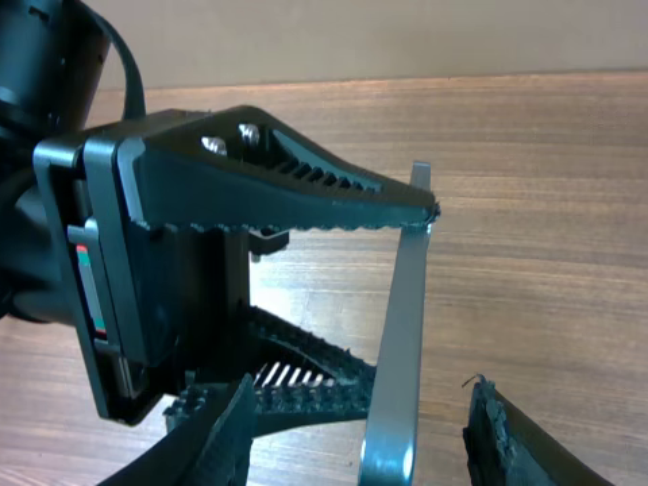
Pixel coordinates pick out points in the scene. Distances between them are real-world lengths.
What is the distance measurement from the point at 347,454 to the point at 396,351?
1.141 feet

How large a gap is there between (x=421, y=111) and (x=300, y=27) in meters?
0.171

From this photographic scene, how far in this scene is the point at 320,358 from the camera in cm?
17.6

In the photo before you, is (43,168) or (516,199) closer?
(43,168)

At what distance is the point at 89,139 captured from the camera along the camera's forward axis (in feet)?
0.367

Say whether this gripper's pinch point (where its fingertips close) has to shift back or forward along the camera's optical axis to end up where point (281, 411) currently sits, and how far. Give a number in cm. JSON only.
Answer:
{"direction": "forward", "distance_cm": 5.9}

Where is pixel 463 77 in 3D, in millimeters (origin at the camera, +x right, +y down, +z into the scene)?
(171, -201, 518)

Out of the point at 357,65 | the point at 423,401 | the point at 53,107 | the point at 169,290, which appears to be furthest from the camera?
the point at 357,65

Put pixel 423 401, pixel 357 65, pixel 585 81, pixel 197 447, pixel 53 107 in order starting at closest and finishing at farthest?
1. pixel 197 447
2. pixel 53 107
3. pixel 423 401
4. pixel 585 81
5. pixel 357 65

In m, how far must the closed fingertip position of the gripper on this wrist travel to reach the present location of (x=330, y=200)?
0.051

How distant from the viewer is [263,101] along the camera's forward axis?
595mm

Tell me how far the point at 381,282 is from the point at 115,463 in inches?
12.53

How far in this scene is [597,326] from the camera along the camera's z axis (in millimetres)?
368

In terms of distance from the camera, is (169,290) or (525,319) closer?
(169,290)

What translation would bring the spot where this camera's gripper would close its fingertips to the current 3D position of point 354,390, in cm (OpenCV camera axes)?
(0.3, 1.9, 6.5)

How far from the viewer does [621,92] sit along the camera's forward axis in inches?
17.72

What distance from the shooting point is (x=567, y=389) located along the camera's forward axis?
35.6 cm

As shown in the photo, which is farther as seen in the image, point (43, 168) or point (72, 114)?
point (72, 114)

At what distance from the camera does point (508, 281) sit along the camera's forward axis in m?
0.406

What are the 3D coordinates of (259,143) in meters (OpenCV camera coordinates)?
(-0.020, -0.032, 0.145)

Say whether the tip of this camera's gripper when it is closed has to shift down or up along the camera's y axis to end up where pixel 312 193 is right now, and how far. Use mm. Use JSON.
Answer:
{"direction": "up", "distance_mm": 47}

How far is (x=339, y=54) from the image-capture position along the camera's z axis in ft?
1.753

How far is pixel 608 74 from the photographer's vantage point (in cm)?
46.3

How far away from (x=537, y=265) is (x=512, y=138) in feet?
0.494

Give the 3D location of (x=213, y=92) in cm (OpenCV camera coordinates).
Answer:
(-15.3, -21.2, 62.9)

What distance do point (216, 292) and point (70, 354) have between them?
1.412 feet

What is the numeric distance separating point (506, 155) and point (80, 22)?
1.324ft
